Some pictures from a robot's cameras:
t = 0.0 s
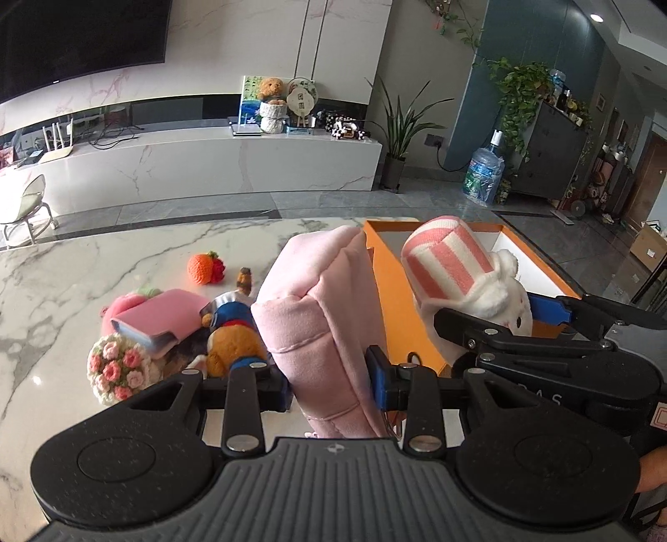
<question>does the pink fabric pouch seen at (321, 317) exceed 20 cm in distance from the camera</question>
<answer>No</answer>
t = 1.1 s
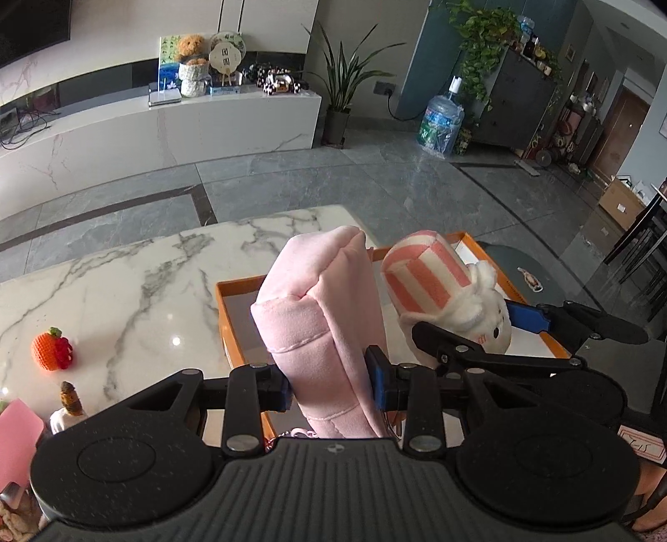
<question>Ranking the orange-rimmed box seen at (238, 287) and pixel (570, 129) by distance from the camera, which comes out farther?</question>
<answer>pixel (570, 129)</answer>
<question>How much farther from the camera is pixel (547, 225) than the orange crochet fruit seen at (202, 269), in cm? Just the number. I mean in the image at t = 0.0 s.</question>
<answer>183.2</answer>
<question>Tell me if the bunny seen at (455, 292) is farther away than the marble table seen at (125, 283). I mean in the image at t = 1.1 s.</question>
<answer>No</answer>
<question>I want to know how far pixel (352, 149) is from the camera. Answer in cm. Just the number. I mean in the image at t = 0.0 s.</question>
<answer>161.8</answer>
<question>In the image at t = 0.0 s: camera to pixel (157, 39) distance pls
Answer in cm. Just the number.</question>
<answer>94.4</answer>
